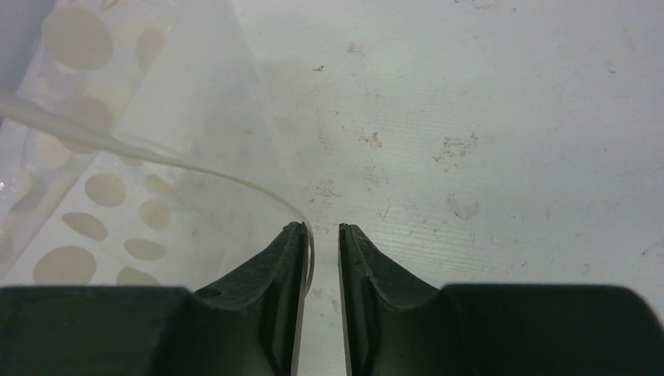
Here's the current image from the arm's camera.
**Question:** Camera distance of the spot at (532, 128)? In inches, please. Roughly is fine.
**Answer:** Around 10 in

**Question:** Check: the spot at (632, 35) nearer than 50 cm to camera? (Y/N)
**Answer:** Y

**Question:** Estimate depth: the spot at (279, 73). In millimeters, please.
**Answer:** Around 346 mm

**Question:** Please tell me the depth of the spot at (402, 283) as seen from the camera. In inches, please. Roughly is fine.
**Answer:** Around 3 in

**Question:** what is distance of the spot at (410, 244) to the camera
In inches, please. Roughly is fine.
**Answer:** Around 10 in

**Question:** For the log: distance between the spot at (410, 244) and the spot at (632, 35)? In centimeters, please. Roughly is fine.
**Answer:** Around 23 cm

